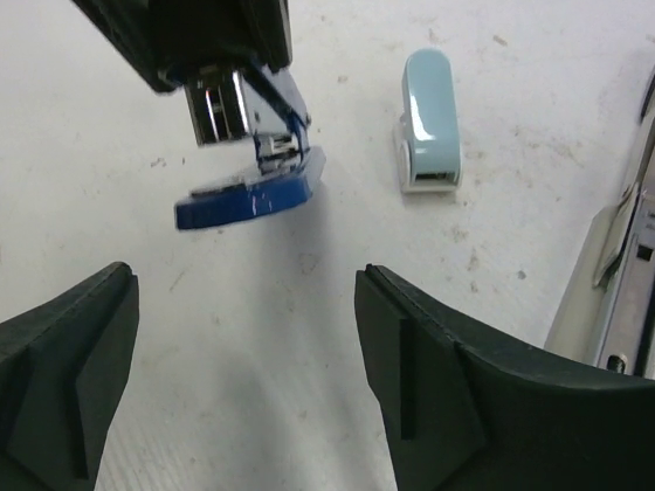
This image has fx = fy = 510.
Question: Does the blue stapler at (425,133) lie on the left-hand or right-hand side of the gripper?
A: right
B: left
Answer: A

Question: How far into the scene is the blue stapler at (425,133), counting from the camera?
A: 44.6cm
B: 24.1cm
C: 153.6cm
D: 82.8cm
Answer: B

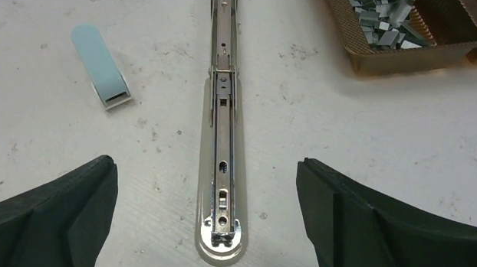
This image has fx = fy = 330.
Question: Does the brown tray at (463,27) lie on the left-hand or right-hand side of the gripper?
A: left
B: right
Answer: B

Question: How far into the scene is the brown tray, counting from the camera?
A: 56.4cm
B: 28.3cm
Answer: B

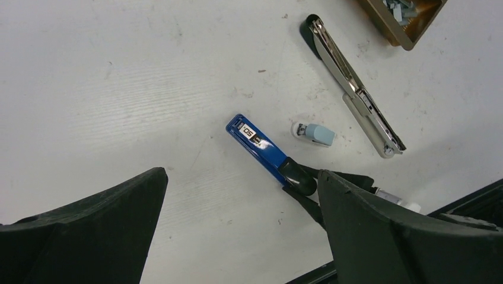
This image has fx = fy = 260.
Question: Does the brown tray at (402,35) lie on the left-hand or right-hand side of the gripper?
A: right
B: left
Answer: A

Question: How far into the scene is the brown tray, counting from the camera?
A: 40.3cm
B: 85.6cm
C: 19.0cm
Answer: A

